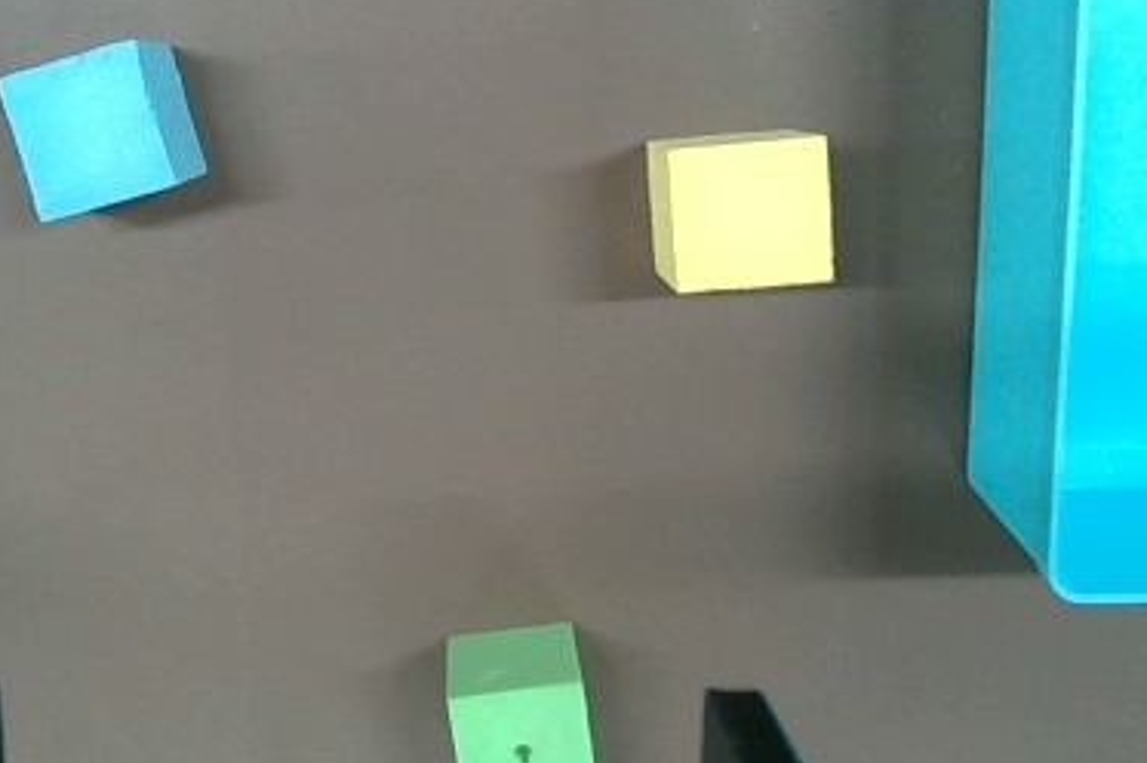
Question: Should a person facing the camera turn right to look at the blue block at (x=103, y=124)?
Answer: yes

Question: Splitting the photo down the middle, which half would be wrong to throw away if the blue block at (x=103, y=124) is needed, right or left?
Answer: left

